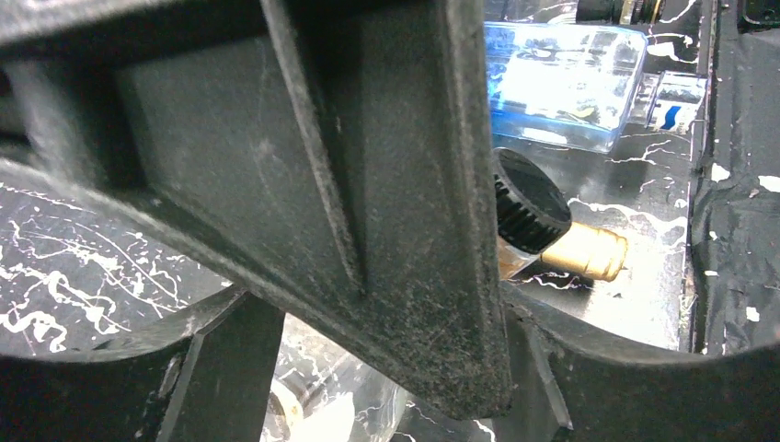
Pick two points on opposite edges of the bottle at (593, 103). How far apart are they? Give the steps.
Actual size ~ 7.3 cm
Endpoints: (592, 150), (596, 26)
Size in the image = sqrt((596 - 592)**2 + (150 - 26)**2) = 124 px
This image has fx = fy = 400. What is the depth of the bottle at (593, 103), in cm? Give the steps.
Distance from the camera = focal length * actual size / size in the image = 400 * 7.3 / 124 = 23.5 cm
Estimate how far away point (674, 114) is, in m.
0.22
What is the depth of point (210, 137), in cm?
6.2
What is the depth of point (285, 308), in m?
0.07
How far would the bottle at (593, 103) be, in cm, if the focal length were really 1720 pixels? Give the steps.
Distance from the camera = focal length * actual size / size in the image = 1720 * 7.3 / 124 = 101.3 cm
